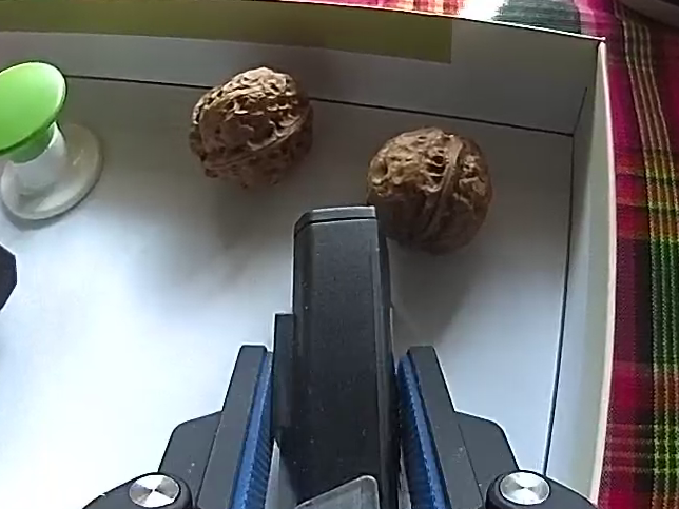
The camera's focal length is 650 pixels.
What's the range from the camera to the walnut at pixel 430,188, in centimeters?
13.6 cm
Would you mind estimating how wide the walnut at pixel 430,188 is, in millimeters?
28 mm
